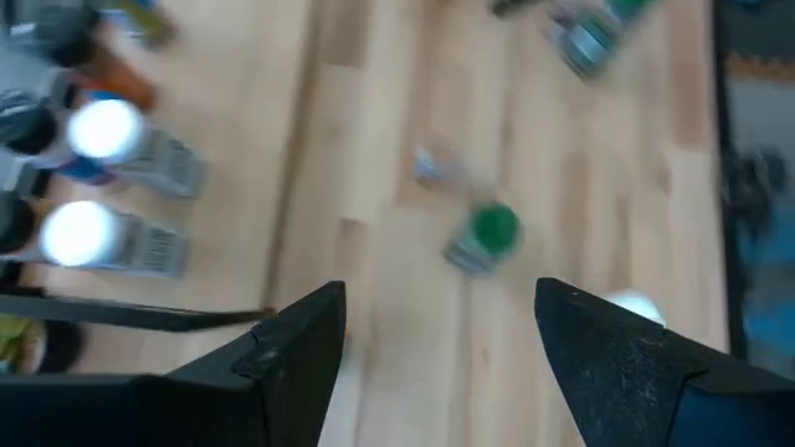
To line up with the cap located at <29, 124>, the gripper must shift left.
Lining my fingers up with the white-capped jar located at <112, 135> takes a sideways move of 21 cm to the left.
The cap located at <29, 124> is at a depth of 28 cm.
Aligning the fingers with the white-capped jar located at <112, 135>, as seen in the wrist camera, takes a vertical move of 2 cm up.
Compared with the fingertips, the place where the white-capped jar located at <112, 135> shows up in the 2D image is higher.
